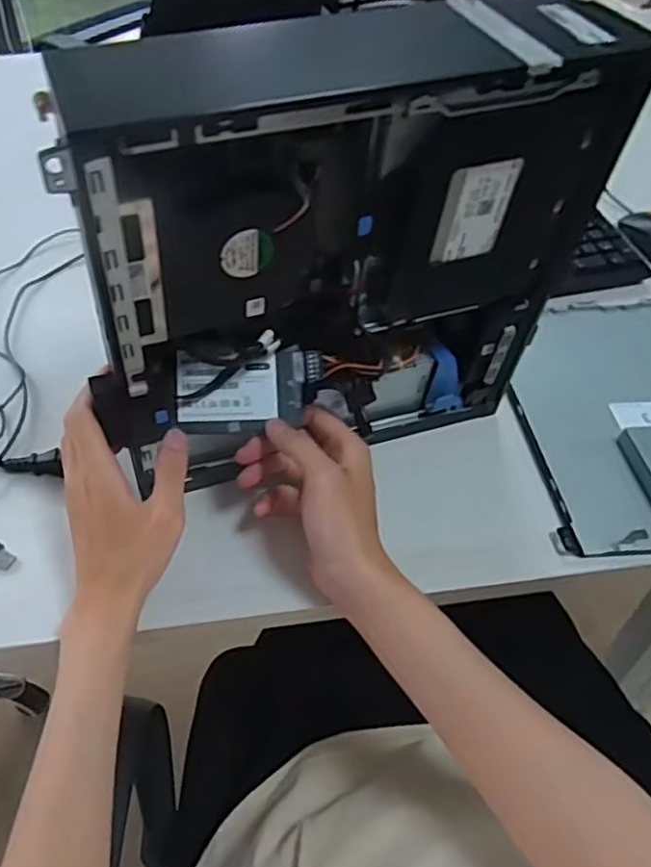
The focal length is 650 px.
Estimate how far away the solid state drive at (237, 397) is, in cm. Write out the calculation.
Edges: (177, 390), (304, 384)
Real span ≈ 9.0 cm
Span in the image = √((304 − 177)² + (390 − 384)²) = 127 px
Distance from the camera = focal length × real span / span in the image = 650 × 9.0 / 127 = 46.1 cm
